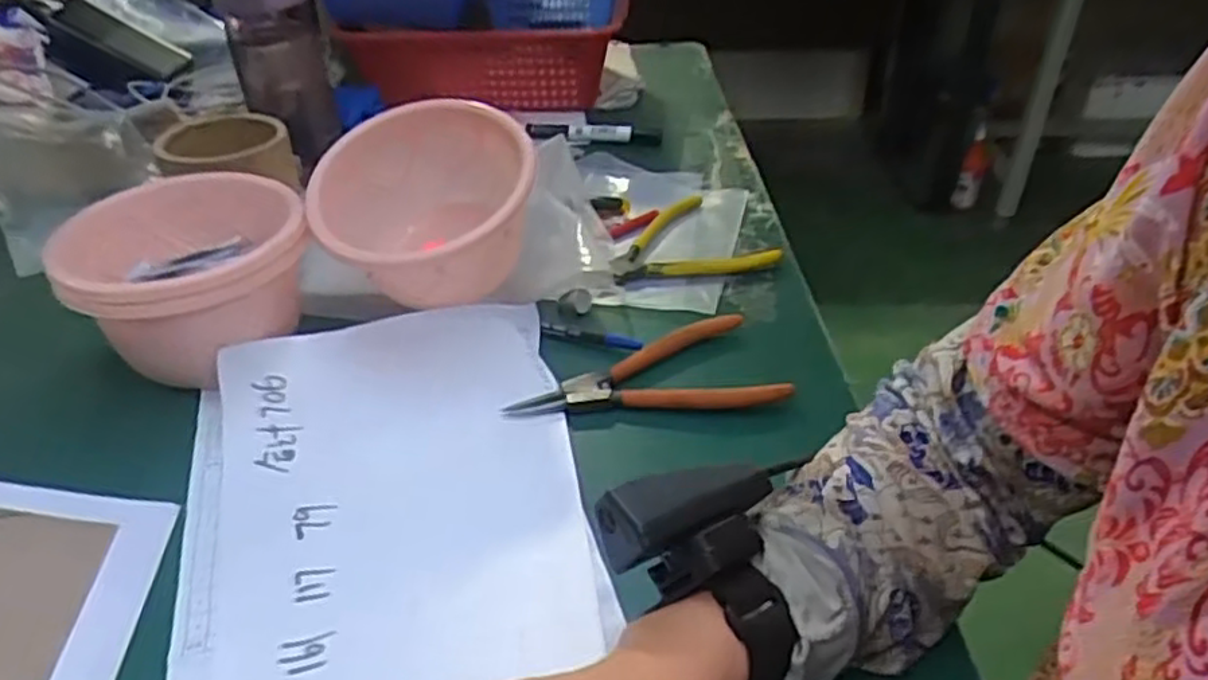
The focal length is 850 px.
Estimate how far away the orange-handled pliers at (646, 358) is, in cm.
56.4
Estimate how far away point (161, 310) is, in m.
0.518
